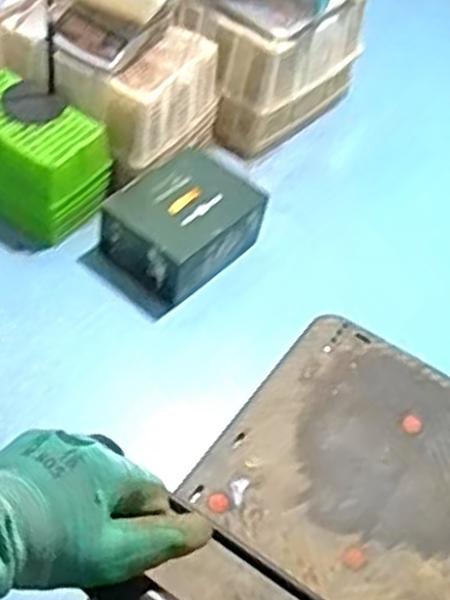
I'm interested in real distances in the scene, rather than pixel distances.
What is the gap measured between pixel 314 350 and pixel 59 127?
2.365 ft

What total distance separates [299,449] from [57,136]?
83.0 cm

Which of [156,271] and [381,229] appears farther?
[381,229]

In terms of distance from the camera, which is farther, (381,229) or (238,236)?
(381,229)

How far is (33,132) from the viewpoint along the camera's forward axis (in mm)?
1668

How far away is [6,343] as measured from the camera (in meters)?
1.60

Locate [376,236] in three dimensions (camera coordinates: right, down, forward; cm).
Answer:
(37.8, -15.9, 207.2)

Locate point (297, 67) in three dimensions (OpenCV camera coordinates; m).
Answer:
(0.170, -0.550, 1.953)

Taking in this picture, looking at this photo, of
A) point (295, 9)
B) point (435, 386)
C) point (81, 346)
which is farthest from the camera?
point (295, 9)

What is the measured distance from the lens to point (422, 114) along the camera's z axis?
2353 millimetres

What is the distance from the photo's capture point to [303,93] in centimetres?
201.7

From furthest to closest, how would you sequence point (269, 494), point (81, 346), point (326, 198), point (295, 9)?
1. point (326, 198)
2. point (295, 9)
3. point (81, 346)
4. point (269, 494)

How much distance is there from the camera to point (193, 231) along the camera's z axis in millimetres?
1670

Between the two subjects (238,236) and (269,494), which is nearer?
(269,494)

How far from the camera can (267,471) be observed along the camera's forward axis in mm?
1305

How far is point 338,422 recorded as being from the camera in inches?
54.69

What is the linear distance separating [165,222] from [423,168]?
0.88 meters

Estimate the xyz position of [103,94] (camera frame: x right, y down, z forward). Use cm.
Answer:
(-25.9, -43.6, 172.0)

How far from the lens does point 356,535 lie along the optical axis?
126.8cm

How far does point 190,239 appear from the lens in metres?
1.66

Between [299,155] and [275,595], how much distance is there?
47.70 inches

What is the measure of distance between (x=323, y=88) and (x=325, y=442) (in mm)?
1041

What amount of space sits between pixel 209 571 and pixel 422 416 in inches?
19.04
